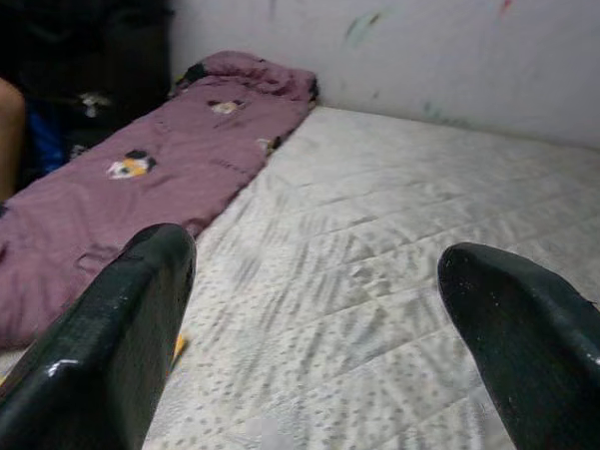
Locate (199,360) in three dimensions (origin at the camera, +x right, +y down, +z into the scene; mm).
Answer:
(-131, 177, 526)

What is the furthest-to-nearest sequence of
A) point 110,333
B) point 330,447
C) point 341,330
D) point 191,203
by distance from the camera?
1. point 191,203
2. point 341,330
3. point 330,447
4. point 110,333

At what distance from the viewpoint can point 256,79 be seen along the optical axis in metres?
1.404

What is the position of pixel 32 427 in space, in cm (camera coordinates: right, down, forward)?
(-3.4, 2.5, 5.1)

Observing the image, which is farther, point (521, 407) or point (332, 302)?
point (332, 302)

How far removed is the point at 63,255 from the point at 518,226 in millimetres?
880

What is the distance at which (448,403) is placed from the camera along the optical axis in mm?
503

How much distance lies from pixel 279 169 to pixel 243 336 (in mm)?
533

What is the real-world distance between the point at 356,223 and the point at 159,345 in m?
0.769

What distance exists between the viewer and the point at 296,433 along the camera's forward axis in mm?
458

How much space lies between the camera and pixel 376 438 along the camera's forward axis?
0.460m

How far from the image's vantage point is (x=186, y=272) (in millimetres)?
97

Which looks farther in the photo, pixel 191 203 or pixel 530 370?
pixel 191 203

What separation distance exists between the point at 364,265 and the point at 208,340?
30.4 centimetres

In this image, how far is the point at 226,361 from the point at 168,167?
1.772ft

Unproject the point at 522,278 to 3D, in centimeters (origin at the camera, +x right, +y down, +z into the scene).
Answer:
(4.0, 1.0, 7.4)

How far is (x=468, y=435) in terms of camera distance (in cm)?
47.1

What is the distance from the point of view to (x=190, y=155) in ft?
3.222

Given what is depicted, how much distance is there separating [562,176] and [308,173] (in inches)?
28.54

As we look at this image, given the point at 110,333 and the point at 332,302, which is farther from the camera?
the point at 332,302

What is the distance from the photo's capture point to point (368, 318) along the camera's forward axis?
614 mm

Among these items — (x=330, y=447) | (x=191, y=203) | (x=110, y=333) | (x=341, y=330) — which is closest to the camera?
(x=110, y=333)

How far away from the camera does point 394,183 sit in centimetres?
100.4
